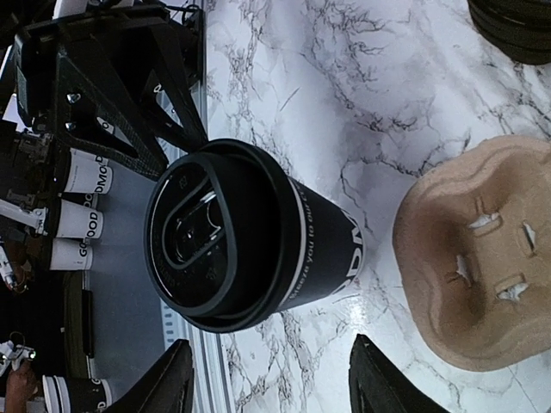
You point straight at the cup at (245, 245) after moving 0.9 centimetres to the left and 3.1 centimetres up.
For the fingertips to be even with the cup at (245, 245), the arm must advance 2.3 centimetres.
